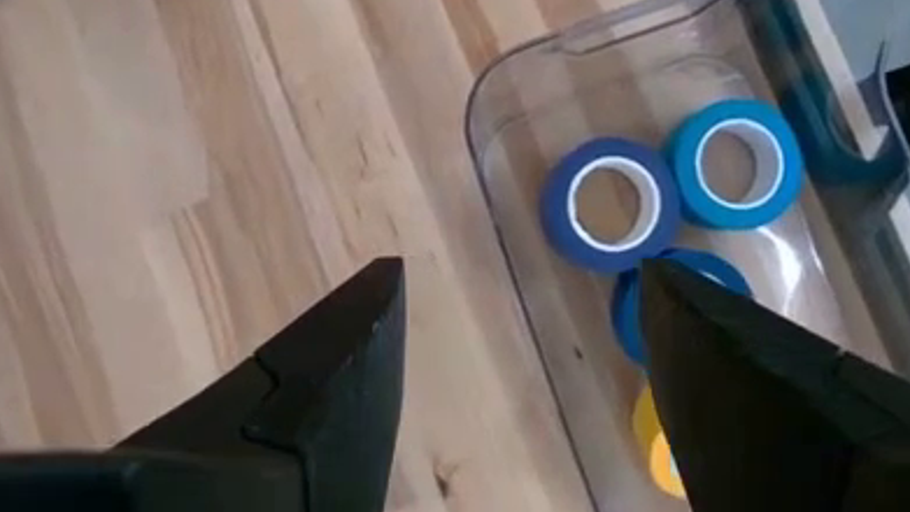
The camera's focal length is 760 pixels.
Which of the image's two halves, right or left, should you print if you want the light blue roll at (x=743, y=119) out of the print?
Answer: left
Would the light blue roll at (x=743, y=119) get closer to the centre if the camera's view shifted right?
Answer: yes
If the photo were rotated 180 degrees, which side would the dark blue roll at (x=610, y=154) end up on, left or right?
Answer: left
